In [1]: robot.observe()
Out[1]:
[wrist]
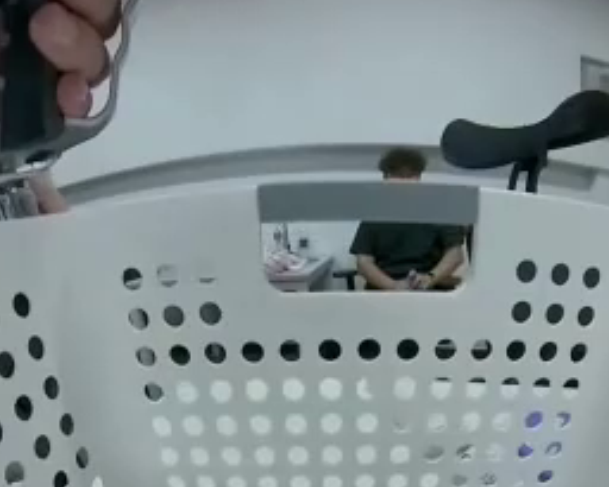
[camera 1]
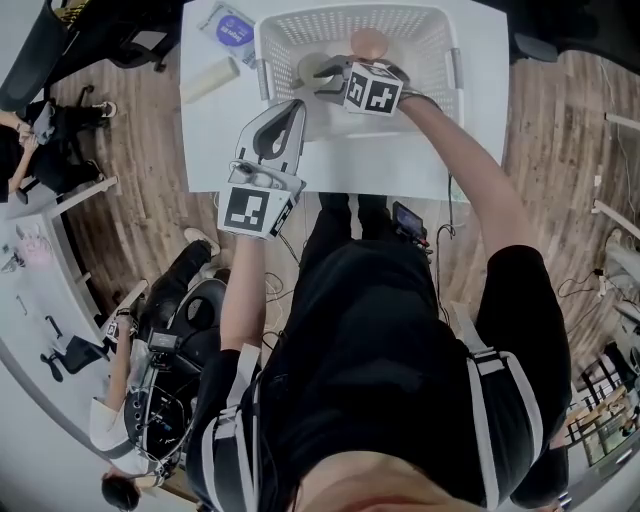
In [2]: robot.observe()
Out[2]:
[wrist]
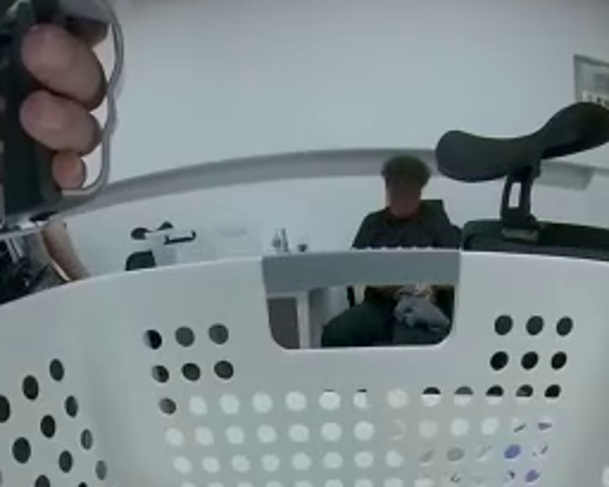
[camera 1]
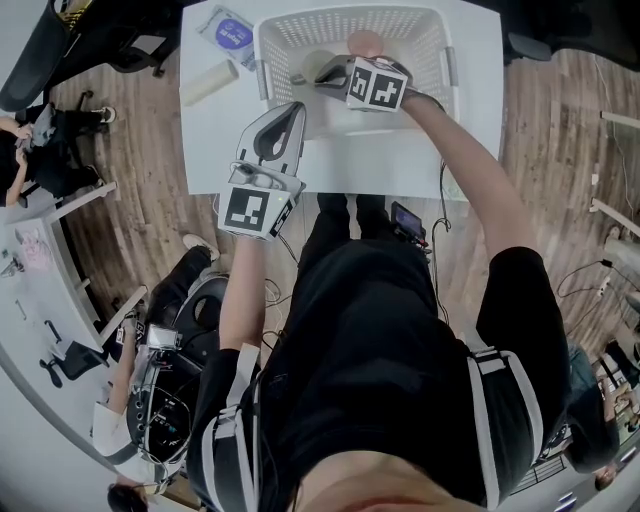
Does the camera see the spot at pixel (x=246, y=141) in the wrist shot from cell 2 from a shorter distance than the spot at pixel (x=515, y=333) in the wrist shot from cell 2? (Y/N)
N
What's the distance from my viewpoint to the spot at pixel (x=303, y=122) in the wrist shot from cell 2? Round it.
8 feet
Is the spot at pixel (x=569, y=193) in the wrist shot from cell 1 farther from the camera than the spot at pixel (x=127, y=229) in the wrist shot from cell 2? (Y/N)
N
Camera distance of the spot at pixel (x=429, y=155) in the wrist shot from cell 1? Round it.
8 feet
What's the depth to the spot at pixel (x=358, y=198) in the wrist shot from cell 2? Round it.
8 feet
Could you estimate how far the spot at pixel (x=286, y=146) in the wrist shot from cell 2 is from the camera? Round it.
8 feet
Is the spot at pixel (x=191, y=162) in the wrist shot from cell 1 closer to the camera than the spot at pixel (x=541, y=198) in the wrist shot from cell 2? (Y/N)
N
